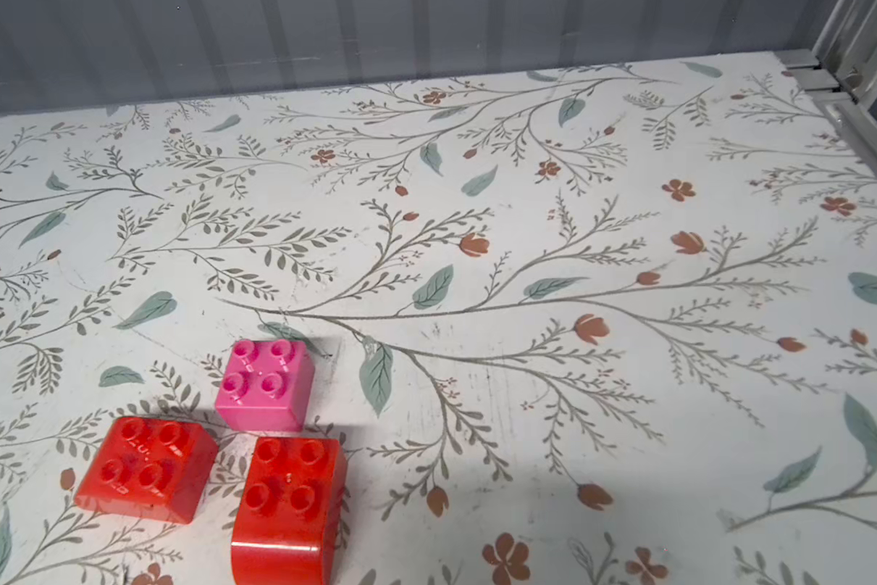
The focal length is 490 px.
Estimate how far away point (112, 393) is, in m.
0.228
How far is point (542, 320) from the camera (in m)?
0.228
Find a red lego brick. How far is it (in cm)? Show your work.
Pixel: (148, 475)
Edges: (94, 460), (208, 476)
Apparent size = √((208 − 94)² + (476 − 460)²) = 115 px
Physical size ≈ 4.4 cm
Depth = focal length × physical size ÷ apparent size = 490 × 4.4 ÷ 115 = 18.7 cm
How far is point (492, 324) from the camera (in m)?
0.229
